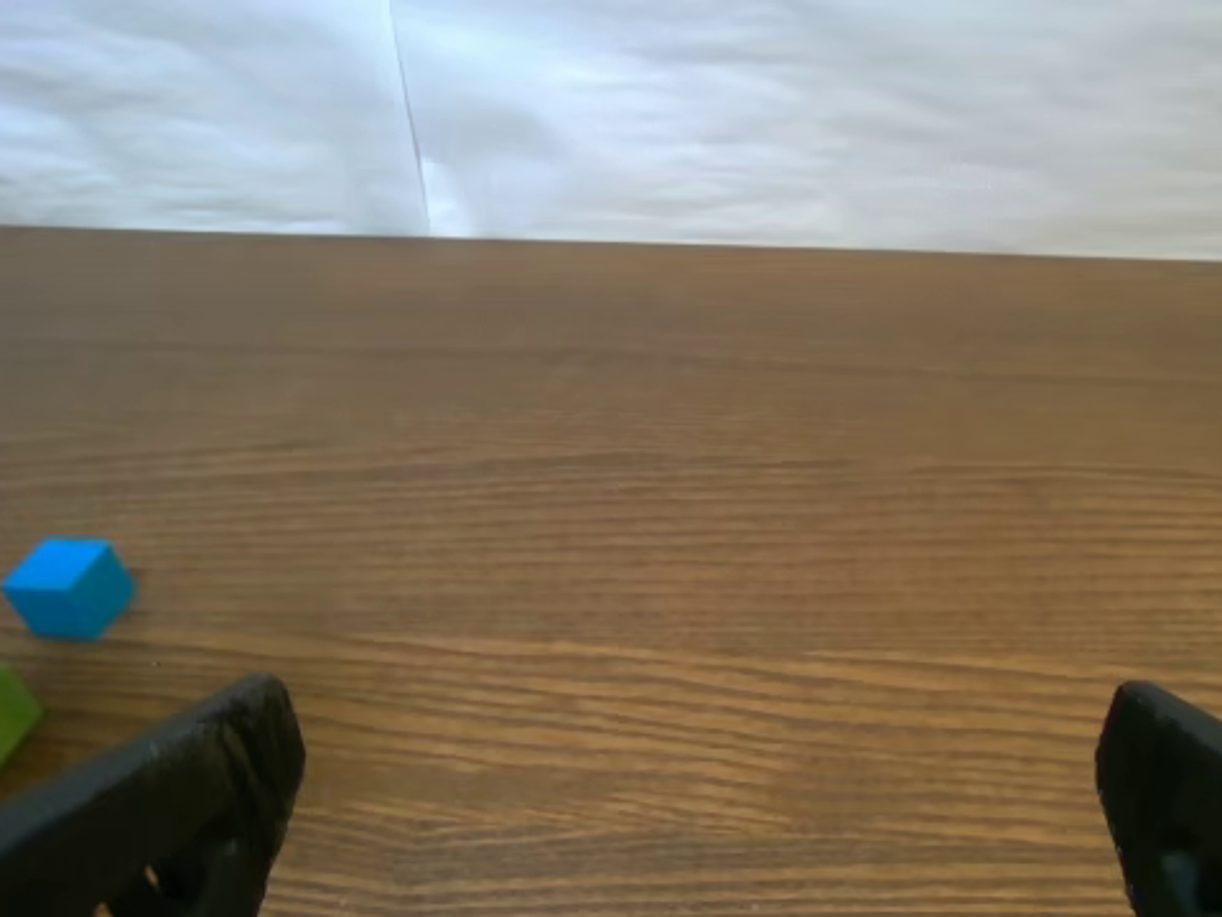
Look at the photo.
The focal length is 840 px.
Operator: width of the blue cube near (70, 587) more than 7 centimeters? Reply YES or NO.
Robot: NO
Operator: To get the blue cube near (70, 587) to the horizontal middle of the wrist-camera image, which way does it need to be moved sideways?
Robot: right
